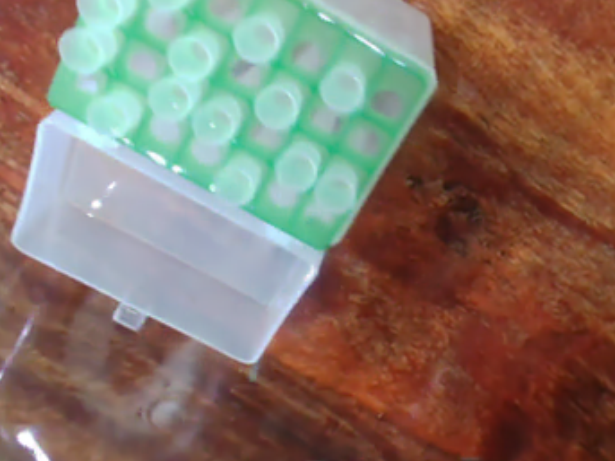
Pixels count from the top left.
Between the spot at 492,368 and the holder at 239,70, the distance is 277 mm.
Between the spot at 350,182 and the spot at 94,293, the distance is 259 mm.
Between the spot at 515,316 and the spot at 549,433, the distance is 89 mm.
